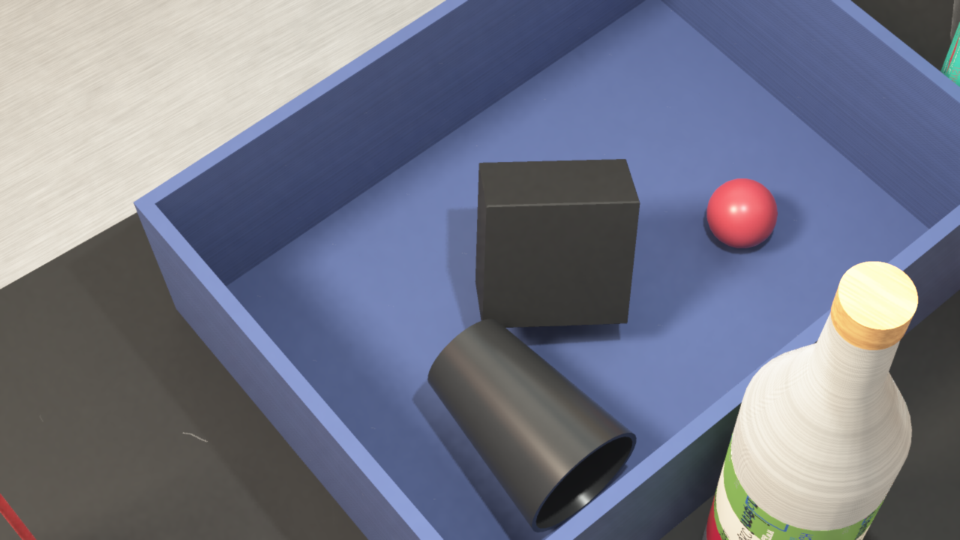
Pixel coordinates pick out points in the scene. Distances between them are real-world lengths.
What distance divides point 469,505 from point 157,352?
0.705 ft

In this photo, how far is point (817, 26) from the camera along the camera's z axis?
0.914m

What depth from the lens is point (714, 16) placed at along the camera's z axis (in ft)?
3.280

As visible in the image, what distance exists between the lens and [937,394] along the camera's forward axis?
34.98 inches

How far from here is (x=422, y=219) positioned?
95.6 cm

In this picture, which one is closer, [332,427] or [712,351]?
[332,427]

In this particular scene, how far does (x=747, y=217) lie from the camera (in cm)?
90.6

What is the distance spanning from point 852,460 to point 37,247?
135.2cm

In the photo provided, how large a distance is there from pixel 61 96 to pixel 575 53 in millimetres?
1081

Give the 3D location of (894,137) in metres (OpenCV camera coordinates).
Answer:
(0.251, -0.080, 0.917)

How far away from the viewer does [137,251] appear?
0.952m

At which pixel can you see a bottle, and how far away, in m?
(823,424), 0.636 m

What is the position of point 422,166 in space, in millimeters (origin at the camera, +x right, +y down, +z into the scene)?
(-37, -67, 976)

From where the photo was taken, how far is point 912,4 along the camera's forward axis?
103.9cm

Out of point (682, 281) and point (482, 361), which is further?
point (682, 281)

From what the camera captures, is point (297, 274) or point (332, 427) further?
point (297, 274)

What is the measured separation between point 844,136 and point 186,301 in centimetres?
42.2

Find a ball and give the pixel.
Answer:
(742, 213)

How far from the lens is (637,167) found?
972 millimetres
